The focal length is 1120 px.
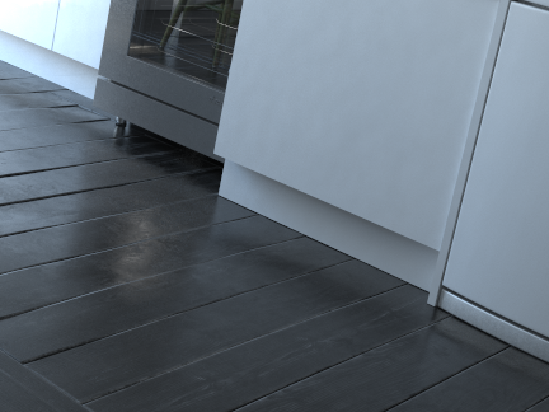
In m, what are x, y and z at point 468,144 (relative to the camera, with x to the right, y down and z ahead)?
(0.48, -0.16, 2.83)

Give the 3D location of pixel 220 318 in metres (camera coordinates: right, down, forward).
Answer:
(-0.12, 0.25, 2.62)

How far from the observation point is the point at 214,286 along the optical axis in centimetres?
277

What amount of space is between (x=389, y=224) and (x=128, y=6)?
128cm

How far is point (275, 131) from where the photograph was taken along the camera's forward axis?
3.20 metres

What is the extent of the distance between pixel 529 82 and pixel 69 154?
1.51m

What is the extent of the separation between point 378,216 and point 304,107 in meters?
0.37

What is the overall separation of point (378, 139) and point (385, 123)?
5 cm

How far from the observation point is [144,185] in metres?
3.40

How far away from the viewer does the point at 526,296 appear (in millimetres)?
2777

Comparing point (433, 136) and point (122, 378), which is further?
point (433, 136)

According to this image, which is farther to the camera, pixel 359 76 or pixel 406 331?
pixel 359 76

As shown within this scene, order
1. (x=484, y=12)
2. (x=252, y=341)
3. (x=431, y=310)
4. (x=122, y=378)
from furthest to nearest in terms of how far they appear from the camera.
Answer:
(x=431, y=310)
(x=484, y=12)
(x=252, y=341)
(x=122, y=378)

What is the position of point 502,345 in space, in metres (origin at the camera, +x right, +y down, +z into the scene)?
(0.55, 0.33, 2.82)

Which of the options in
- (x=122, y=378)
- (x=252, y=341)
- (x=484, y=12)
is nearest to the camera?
(x=122, y=378)

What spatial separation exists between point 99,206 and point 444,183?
0.96 meters

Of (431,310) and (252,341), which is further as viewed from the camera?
(431,310)

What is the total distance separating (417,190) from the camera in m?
2.95

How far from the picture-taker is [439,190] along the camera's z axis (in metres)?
2.91

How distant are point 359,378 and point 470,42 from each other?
2.91 ft

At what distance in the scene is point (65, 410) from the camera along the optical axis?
2.11 m

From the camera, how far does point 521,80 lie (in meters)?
2.71

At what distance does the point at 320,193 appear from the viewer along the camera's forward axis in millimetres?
3132
